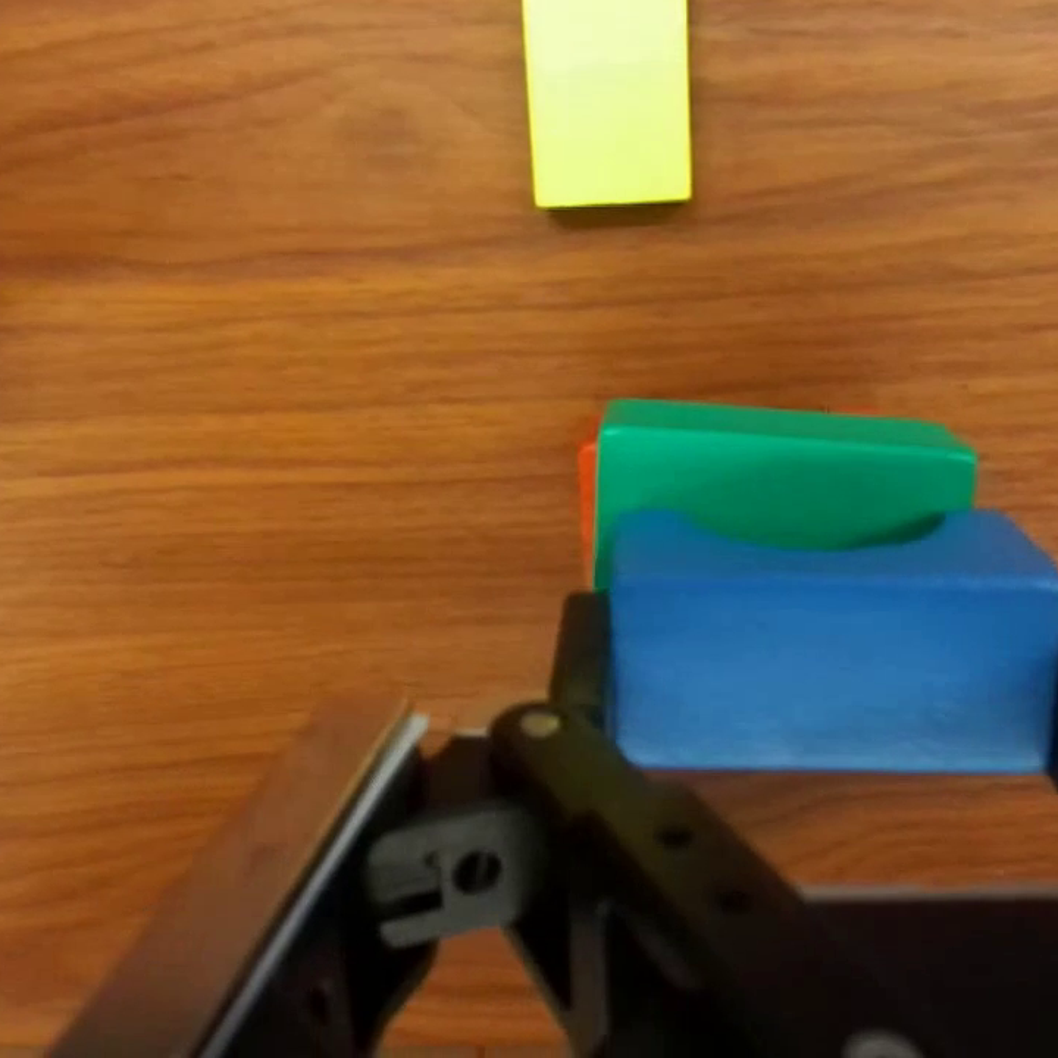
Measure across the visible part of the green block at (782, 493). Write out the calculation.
Actual size ≈ 5.9 cm
Edges: (597, 493), (973, 493)
Apparent size = 973 - 597 = 376 px
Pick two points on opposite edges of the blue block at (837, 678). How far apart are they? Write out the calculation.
Actual size ≈ 3.1 cm
Edges: (837, 768), (838, 551)
Apparent size = sqrt((838 - 837)^2 + (768 - 551)^2) = 217 px
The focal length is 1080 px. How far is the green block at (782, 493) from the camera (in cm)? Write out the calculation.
Distance = focal length * actual size / apparent size = 1080 * 5.9 / 376 = 16.9 cm
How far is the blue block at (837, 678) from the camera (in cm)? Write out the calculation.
Distance = focal length * actual size / apparent size = 1080 * 3.1 / 217 = 15.4 cm
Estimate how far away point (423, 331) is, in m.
0.231
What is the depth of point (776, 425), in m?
0.178
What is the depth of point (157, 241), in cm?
22.8
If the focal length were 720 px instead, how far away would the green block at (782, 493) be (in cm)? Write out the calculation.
Distance = focal length * actual size / apparent size = 720 * 5.9 / 376 = 11.3 cm
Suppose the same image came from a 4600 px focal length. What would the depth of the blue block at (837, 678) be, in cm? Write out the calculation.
Distance = focal length * actual size / apparent size = 4600 * 3.1 / 217 = 65.7 cm
